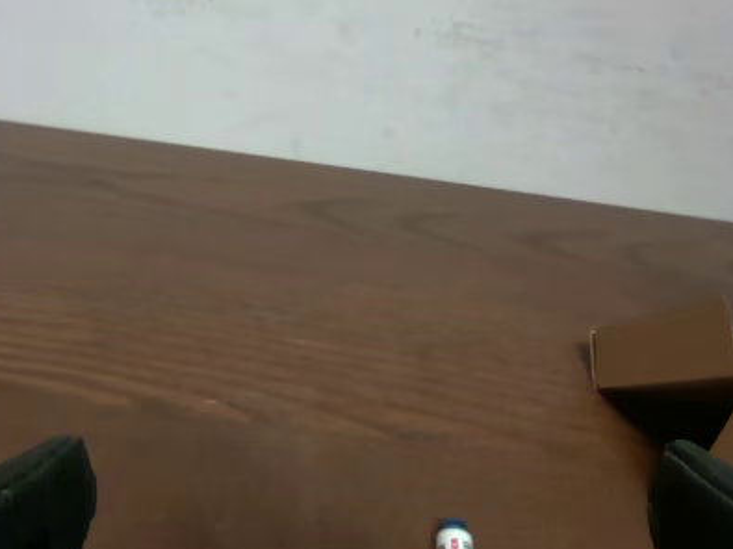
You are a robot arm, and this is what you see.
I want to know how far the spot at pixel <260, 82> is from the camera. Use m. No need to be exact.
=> about 0.58 metres
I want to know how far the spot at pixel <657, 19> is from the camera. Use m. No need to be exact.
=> about 0.53 metres
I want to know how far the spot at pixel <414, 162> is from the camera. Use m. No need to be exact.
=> about 0.61 metres
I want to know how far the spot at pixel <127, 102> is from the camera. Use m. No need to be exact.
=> about 0.60 metres
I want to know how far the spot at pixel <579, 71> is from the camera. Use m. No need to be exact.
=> about 0.56 metres
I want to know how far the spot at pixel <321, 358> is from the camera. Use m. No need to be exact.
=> about 0.37 metres
